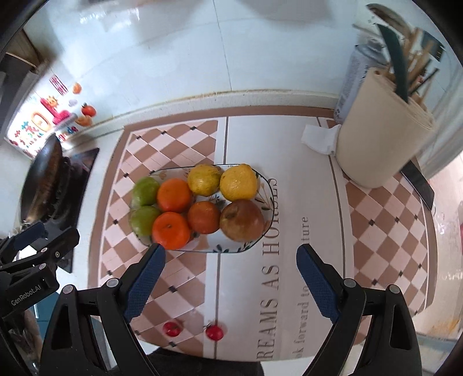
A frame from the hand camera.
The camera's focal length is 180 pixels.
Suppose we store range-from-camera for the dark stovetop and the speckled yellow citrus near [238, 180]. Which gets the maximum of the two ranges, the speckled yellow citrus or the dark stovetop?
the dark stovetop

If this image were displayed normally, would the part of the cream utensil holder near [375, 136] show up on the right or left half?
right

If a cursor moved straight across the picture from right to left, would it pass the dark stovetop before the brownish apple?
no

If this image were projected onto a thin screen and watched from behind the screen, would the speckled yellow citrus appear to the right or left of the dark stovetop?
left

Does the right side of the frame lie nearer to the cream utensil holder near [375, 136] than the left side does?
yes

